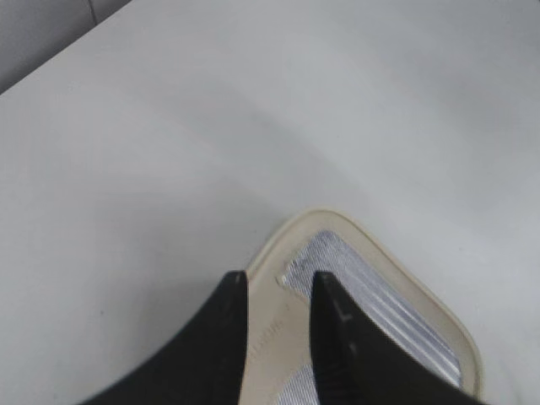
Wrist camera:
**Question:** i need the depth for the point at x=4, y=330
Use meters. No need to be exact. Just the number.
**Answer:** 0.34

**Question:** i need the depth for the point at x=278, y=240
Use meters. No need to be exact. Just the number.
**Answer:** 0.39

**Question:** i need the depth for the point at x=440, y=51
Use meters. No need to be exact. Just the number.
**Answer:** 0.55

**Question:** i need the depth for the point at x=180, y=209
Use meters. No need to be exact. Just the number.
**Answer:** 0.40

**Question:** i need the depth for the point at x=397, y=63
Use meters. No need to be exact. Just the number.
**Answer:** 0.53

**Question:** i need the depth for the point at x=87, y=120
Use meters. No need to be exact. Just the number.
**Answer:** 0.42

